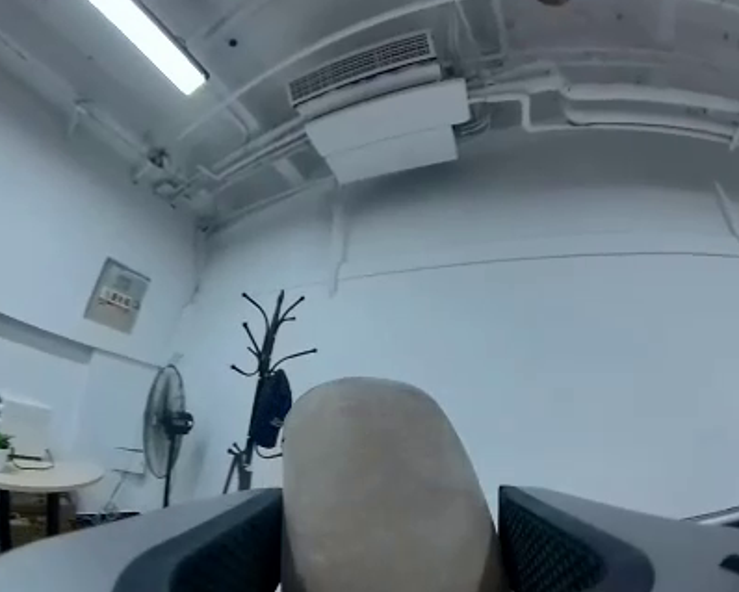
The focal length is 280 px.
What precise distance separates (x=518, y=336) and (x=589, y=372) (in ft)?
1.42

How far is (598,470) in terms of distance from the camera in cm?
92.9

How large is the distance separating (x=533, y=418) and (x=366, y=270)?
1.49 meters

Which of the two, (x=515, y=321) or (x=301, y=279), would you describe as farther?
(x=301, y=279)

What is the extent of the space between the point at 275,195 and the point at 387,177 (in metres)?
1.18

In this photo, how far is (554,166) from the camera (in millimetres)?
1956

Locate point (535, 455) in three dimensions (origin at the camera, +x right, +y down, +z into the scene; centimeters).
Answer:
(82.0, 76.5, 109.7)

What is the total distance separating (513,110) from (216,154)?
278.9cm

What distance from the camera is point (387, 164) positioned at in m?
2.17

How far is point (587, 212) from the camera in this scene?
1.65m

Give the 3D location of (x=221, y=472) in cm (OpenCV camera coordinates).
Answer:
(-120.4, 132.3, 182.8)

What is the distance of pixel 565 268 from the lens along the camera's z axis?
59.98 inches

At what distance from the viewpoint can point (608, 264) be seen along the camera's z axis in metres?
1.42

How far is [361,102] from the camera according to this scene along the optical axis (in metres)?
1.80

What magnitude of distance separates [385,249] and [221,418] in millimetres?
1886

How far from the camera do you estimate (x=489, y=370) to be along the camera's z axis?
4.643ft

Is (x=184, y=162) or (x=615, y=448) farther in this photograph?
(x=184, y=162)

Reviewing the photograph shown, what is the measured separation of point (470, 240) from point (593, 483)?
1.65 metres

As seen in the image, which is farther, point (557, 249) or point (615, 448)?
point (557, 249)

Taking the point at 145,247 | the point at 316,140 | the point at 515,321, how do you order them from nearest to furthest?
the point at 515,321, the point at 316,140, the point at 145,247

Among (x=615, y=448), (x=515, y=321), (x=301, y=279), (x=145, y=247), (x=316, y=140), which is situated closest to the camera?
(x=615, y=448)

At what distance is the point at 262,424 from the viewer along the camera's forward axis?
1.03 m

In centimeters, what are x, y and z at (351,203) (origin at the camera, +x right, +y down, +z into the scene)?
(-16.5, -85.1, 261.0)
